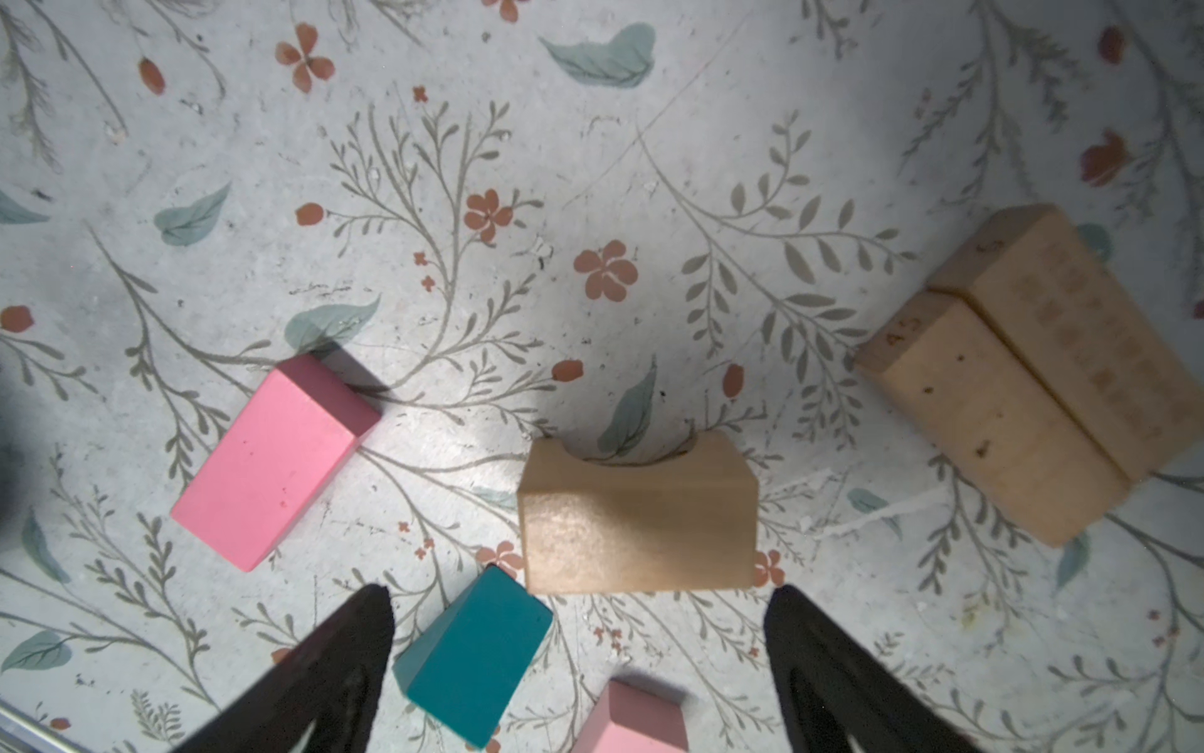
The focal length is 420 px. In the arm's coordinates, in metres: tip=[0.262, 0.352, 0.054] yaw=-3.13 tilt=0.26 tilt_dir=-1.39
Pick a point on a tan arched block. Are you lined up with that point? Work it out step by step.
Tan arched block: pixel (638, 516)
Going straight down, the gripper lands at: (579, 565)
Error right in the image ≈ 0.014 m
Error up in the image ≈ 0.013 m
Image right, in the arm's axes = (cos(yaw), sin(yaw)) = (cos(-3.13), sin(-3.13)) = (-1.000, -0.012)
Image up, in the arm's axes = (-sin(yaw), cos(yaw)) = (0.012, -1.000)
Move = error right × image right + error up × image up = 0.014 × (-1.000, -0.012) + 0.013 × (0.012, -1.000) = (-0.014, -0.013) m
Goal = tip + move = (0.262, 0.352) + (-0.014, -0.013) = (0.248, 0.339) m
Length of the move = √((-0.014)² + (-0.013)²) = 0.019 m
Lined up (within 0.02 m)? 0.019 < 0.02, so yes
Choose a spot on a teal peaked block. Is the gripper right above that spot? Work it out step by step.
Teal peaked block: pixel (471, 657)
Going straight down, the gripper lands at: (579, 565)
Error right in the image ≈ -0.034 m
Error up in the image ≈ -0.042 m
Image right, in the arm's axes = (cos(yaw), sin(yaw)) = (cos(-3.13), sin(-3.13)) = (-1.000, -0.012)
Image up, in the arm's axes = (-sin(yaw), cos(yaw)) = (0.012, -1.000)
Move = error right × image right + error up × image up = -0.034 × (-1.000, -0.012) + (-0.042) × (0.012, -1.000) = (0.033, 0.042) m
Goal = tip + move = (0.262, 0.352) + (0.033, 0.042) = (0.295, 0.394) m
Length of the move = √(0.033² + 0.042²) = 0.053 m
Lined up (within 0.02 m)? 0.053 ≥ 0.02, so no
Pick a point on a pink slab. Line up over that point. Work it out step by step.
Pink slab: pixel (631, 720)
Going straight down, the gripper lands at: (579, 565)
Error right in the image ≈ 0.016 m
Error up in the image ≈ -0.070 m
Image right, in the arm's axes = (cos(yaw), sin(yaw)) = (cos(-3.13), sin(-3.13)) = (-1.000, -0.012)
Image up, in the arm's axes = (-sin(yaw), cos(yaw)) = (0.012, -1.000)
Move = error right × image right + error up × image up = 0.016 × (-1.000, -0.012) + (-0.070) × (0.012, -1.000) = (-0.017, 0.070) m
Goal = tip + move = (0.262, 0.352) + (-0.017, 0.070) = (0.245, 0.422) m
Length of the move = √((-0.017)² + 0.070²) = 0.072 m
Lined up before moving (within 0.02 m)? 0.072 ≥ 0.02, so no
